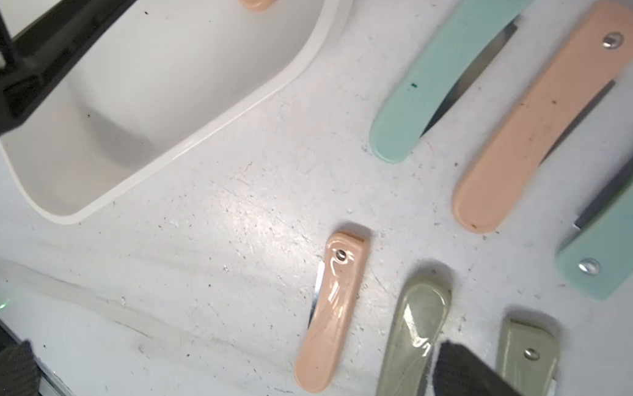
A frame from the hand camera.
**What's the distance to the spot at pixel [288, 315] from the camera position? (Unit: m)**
0.271 meters

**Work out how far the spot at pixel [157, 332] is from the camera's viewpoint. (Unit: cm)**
31.9 centimeters

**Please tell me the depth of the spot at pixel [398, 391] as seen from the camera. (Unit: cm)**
24.8 centimeters

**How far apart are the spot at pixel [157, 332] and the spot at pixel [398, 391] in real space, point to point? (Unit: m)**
0.180 meters

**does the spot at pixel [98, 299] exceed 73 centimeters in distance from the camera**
no

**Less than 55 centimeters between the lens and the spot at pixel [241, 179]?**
yes

